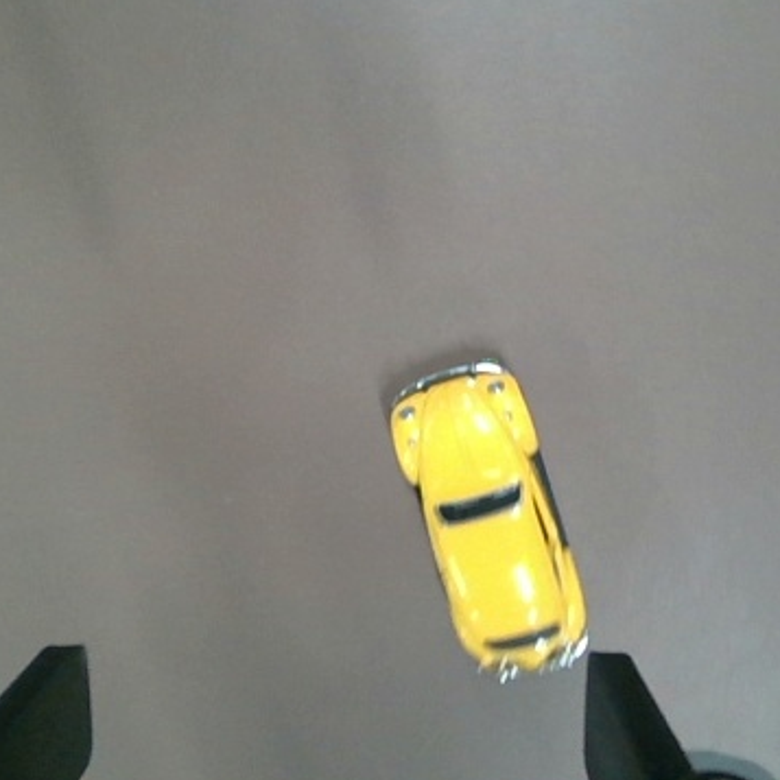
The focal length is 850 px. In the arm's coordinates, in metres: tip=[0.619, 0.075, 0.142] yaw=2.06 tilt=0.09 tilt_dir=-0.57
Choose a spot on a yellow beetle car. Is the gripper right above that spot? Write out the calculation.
Yellow beetle car: pixel (462, 422)
Where the gripper would land: (398, 465)
Offset right in the image ≈ 0.023 m
Offset up in the image ≈ 0.023 m
Image right, in the arm's axes = (cos(yaw), sin(yaw)) = (cos(2.06), sin(2.06)) = (-0.470, 0.883)
Image up, in the arm's axes = (-sin(yaw), cos(yaw)) = (-0.883, -0.470)
Move = offset right × image right + offset up × image up = 0.023 × (-0.470, 0.883) + 0.023 × (-0.883, -0.470) = (-0.031, 0.009) m
Goal = tip + move = (0.619, 0.075) + (-0.031, 0.009) = (0.588, 0.084) m
Distance to move = √((-0.031)² + 0.009²) = 0.032 m
Lined up (within 0.02 m)? 0.032 ≥ 0.02, so no
